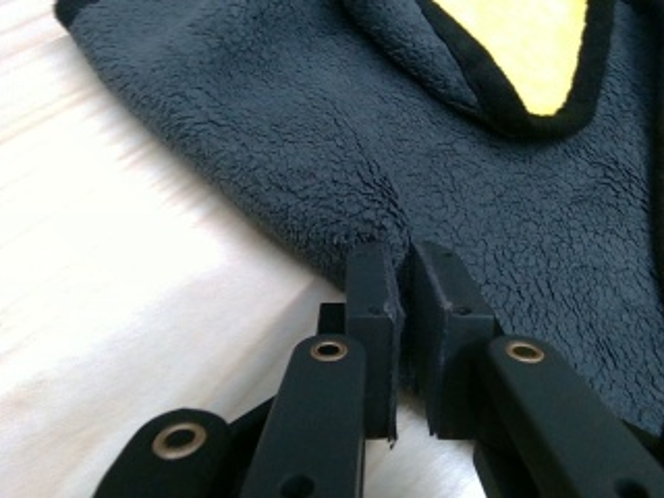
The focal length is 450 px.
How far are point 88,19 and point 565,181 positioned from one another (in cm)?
13.2

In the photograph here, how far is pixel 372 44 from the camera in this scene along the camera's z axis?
0.451 ft

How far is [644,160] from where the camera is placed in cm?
12.8

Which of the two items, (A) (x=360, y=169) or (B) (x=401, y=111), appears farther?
(B) (x=401, y=111)

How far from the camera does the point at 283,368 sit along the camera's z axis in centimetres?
10.8

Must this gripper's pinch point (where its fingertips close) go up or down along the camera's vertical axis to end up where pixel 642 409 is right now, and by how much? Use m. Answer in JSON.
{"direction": "down", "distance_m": 0.025}

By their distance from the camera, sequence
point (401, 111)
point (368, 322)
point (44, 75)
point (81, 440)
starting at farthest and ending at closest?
point (44, 75) → point (401, 111) → point (81, 440) → point (368, 322)

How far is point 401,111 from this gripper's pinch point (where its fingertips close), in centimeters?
4.7

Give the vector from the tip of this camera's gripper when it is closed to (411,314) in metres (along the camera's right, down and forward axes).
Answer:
(0.000, 0.006, -0.020)

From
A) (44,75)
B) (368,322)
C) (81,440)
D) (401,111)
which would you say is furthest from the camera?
(44,75)

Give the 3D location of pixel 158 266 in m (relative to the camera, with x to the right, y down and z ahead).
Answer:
(-0.044, 0.005, 0.118)

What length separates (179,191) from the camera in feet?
0.421

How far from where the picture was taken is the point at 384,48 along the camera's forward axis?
0.132 metres

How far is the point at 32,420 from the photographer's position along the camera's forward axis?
0.100 metres

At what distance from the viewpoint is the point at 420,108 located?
12.6 cm

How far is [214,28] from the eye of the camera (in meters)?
0.117

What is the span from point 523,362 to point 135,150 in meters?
0.119

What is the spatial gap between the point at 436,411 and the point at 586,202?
0.247 ft

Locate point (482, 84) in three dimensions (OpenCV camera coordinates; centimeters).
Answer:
(4.1, -4.5, 12.1)

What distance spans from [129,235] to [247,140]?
0.044m

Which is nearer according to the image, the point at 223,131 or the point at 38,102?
the point at 223,131

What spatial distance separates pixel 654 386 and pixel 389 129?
85 millimetres

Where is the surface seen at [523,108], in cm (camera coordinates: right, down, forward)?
(5.3, -3.8, 12.0)

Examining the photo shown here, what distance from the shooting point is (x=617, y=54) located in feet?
0.508

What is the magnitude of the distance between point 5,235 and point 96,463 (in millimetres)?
63

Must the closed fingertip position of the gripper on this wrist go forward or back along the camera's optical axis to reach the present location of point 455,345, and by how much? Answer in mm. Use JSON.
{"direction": "back", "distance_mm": 41}
